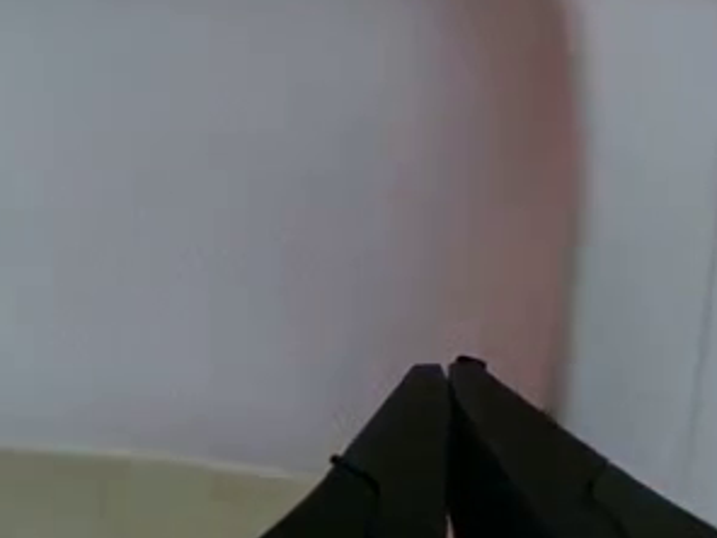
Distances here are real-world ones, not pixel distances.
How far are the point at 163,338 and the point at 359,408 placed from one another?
0.037m

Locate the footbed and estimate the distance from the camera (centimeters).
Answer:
(388,345), 13.7 centimeters

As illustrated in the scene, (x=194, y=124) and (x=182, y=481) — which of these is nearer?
(x=194, y=124)

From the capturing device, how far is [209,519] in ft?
0.566

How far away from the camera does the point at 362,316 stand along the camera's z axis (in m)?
0.136

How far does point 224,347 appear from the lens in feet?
0.452

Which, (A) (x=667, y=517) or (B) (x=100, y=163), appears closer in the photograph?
(A) (x=667, y=517)

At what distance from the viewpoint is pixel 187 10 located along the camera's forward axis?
125 millimetres

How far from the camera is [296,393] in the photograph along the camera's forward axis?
141 mm

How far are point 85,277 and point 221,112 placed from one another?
0.118ft

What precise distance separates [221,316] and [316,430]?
2.8 cm

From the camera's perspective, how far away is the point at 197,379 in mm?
140

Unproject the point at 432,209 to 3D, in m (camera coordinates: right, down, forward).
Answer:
(0.012, -0.010, 0.130)

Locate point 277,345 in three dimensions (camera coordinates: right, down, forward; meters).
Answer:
(-0.014, 0.013, 0.138)

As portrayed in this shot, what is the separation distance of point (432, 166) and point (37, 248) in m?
0.066

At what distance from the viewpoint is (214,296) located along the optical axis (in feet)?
0.440

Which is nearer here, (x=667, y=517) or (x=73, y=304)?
(x=667, y=517)

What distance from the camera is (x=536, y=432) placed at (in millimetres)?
81
